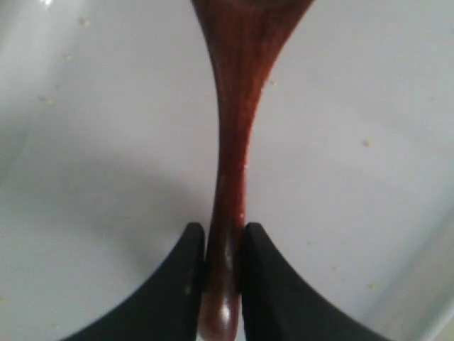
Aligning with the spoon. Lateral correction? Vertical correction in centimetres? Just 0.6 cm right and 7.0 cm up.
